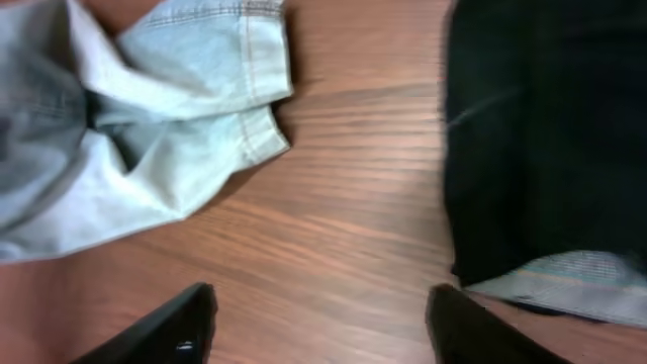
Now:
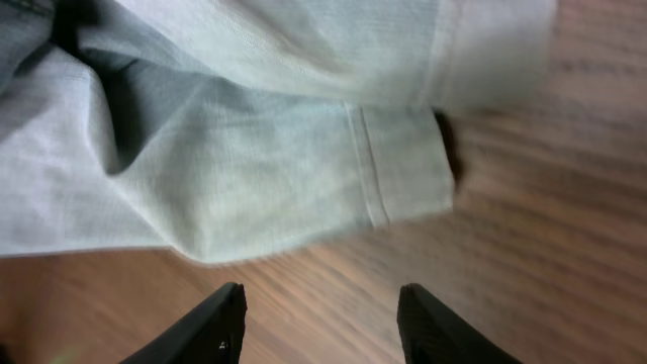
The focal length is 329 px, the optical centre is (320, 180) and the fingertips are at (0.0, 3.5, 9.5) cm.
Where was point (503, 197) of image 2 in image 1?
[314, 143]
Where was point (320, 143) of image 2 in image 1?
[227, 135]
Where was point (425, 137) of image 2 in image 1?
[263, 115]
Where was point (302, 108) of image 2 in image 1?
[218, 123]
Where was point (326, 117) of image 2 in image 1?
[229, 123]
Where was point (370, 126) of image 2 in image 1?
[244, 120]
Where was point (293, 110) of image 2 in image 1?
[215, 125]
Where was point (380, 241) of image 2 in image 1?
[260, 186]
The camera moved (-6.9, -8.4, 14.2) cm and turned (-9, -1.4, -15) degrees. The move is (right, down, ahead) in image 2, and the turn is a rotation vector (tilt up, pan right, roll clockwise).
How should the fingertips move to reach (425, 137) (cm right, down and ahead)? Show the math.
Match in image 1: (263, 115)
Lens distortion: small
Corrected for the turn = (263, 115) rotated by (9, 1.4, 15) degrees = (295, 48)
Disparity in x = 295 - 425 = -130 px
Pixels from centre = 295 - 320 = -25 px
Depth = (focal length * move right - pixels from centre * move ahead) / disparity = (329 * (-6.9) - (-25) * 14.2) / (-130) = (-2270.1 - (-355)) / (-130) = -1915.1 / (-130) = 14.7 cm
Right of the camera = (x - centre x) * depth / focal length = (425 - 320) * 14.7 / 329 = 4.7 cm
Down from the camera = (y - centre y) * depth / focal length = (137 - 180) * 14.7 / 329 = -1.9 cm
Offset = (right, down, depth) - fingertips = (4.7, -1.9, 14.7) - (0.0, 3.5, 9.5) = (4.7, -5.4, 5.2) cm
Between the fingers? no
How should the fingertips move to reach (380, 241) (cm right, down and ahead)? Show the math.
Match in image 1: (260, 186)
Lens distortion: small
Corrected for the turn = (260, 186) rotated by (9, 1.4, 15) degrees = (275, 120)
Disparity in y = 120 - 241 = -121 px
Pixels from centre = 120 - 180 = -60 px
Depth = (focal length * move down - pixels from centre * move ahead) / disparity = (329 * (-8.4) - (-60) * 14.2) / (-121) = (-2763.6 - (-852)) / (-121) = -1911.6 / (-121) = 15.8 cm
Right of the camera = (x - centre x) * depth / focal length = (380 - 320) * 15.8 / 329 = 2.9 cm
Down from the camera = (y - centre y) * depth / focal length = (241 - 180) * 15.8 / 329 = 2.9 cm
Offset = (right, down, depth) - fingertips = (2.9, 2.9, 15.8) - (0.0, 3.5, 9.5) = (2.9, -0.6, 6.3) cm
Between the fingers? no
